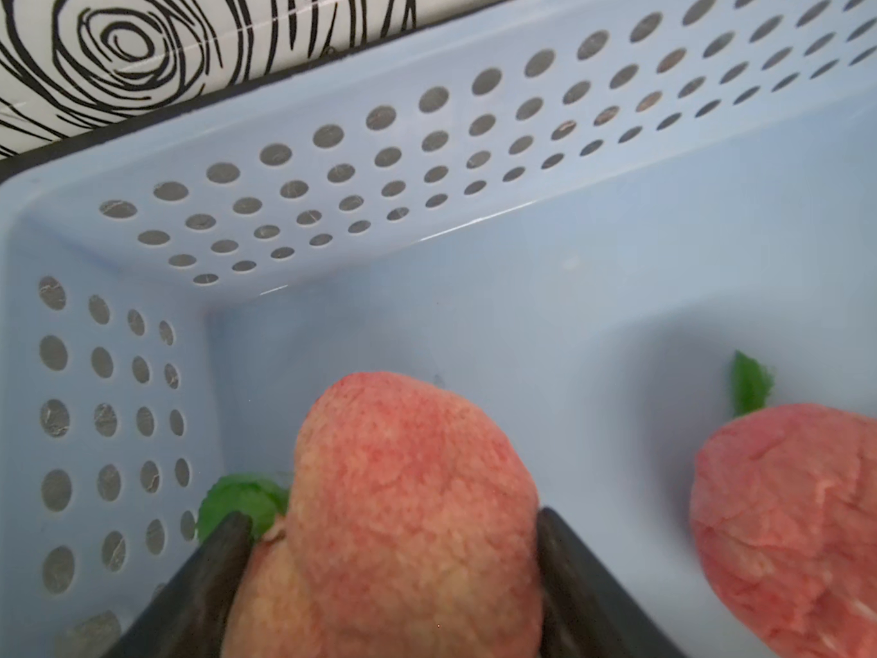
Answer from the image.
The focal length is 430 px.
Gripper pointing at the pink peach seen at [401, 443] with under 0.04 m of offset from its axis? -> Yes
